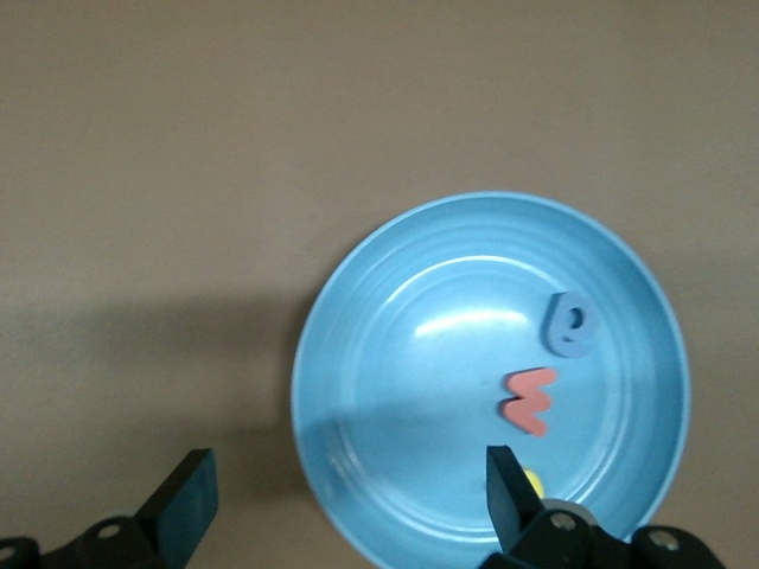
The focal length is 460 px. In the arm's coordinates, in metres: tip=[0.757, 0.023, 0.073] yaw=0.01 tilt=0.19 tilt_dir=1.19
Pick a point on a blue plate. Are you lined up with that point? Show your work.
Blue plate: at (483, 289)
Spot straight below the gripper: (350, 412)
Error right in the picture ≈ 0.072 m
Error up in the picture ≈ 0.061 m
Picture right, in the arm's axes = (cos(yaw), sin(yaw)) = (cos(0.01), sin(0.01)) = (1.000, 0.010)
Picture up, in the arm's axes = (-sin(yaw), cos(yaw)) = (-0.010, 1.000)
Move = error right × picture right + error up × picture up = 0.072 × (1.000, 0.010) + 0.061 × (-0.010, 1.000) = (0.071, 0.062) m
Target = tip + move = (0.757, 0.023) + (0.071, 0.062) = (0.828, 0.085) m
Distance to move = √(0.071² + 0.062²) = 0.094 m
Lined up (within 0.02 m)? 0.094 ≥ 0.02, so no
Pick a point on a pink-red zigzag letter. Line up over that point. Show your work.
Pink-red zigzag letter: at (520, 409)
Spot straight below the gripper: (350, 412)
Error right in the picture ≈ 0.088 m
Error up in the picture ≈ -0.002 m
Picture right, in the arm's axes = (cos(yaw), sin(yaw)) = (cos(0.01), sin(0.01)) = (1.000, 0.010)
Picture up, in the arm's axes = (-sin(yaw), cos(yaw)) = (-0.010, 1.000)
Move = error right × picture right + error up × picture up = 0.088 × (1.000, 0.010) + (-0.002) × (-0.010, 1.000) = (0.088, -0.001) m
Target = tip + move = (0.757, 0.023) + (0.088, -0.001) = (0.845, 0.022) m
Distance to move = √(0.088² + (-0.001)²) = 0.088 m
Lined up before moving (within 0.02 m)? 0.088 ≥ 0.02, so no
